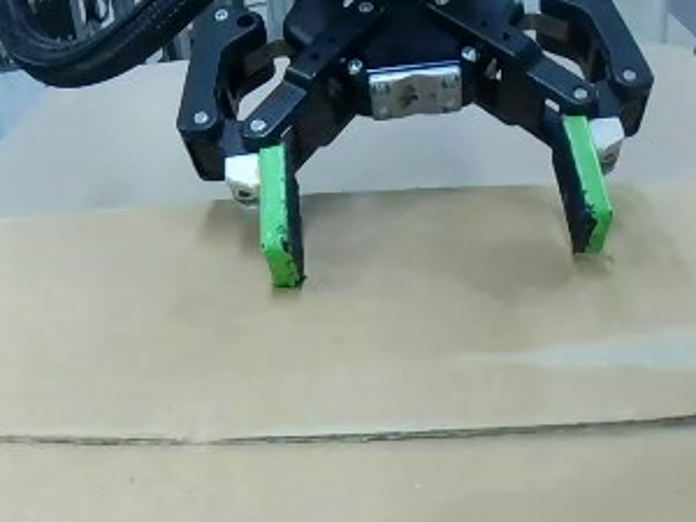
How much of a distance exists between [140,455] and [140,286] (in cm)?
7.6

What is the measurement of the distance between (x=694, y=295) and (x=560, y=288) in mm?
42

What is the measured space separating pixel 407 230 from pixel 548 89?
6.8 centimetres

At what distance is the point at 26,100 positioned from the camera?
2.162 meters

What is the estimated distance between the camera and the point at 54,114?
2.225 ft

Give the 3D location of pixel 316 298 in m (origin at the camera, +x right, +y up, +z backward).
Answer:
(-0.009, -0.011, -0.253)

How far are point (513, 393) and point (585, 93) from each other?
106mm

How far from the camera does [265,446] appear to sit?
181mm

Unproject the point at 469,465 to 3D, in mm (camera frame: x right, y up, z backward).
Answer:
(26, -43, -172)

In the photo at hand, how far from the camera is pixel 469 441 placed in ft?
0.593

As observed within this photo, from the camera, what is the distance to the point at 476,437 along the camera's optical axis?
0.598 ft

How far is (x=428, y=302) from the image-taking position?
0.236 m

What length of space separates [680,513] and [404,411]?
65 millimetres

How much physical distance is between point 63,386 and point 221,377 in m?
0.041

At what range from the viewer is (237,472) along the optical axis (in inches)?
6.85

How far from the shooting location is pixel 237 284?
0.871 ft

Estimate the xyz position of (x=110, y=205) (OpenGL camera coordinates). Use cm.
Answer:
(-15.4, 3.8, -53.1)

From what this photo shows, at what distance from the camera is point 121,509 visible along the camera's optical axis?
0.167 metres
